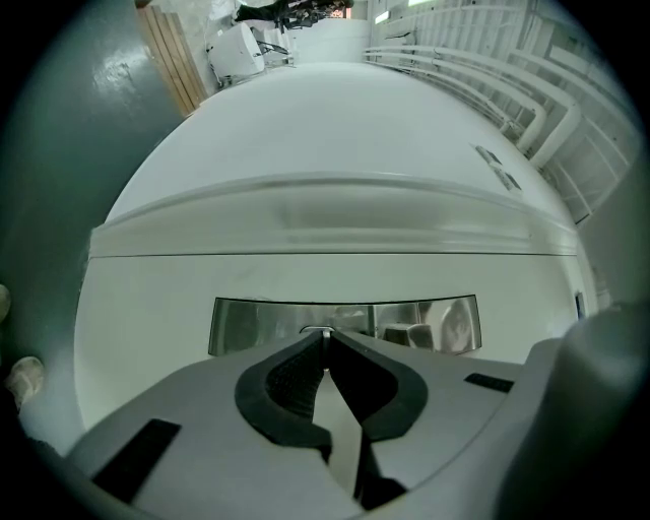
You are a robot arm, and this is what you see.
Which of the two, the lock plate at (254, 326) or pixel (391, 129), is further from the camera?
Pixel (391, 129).
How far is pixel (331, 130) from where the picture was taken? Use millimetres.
252 mm.
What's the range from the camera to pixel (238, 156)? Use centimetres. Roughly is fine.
25 cm.
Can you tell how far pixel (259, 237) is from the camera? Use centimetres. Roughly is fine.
18 cm.
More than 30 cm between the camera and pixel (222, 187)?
No.
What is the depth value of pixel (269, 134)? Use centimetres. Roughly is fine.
26 cm.
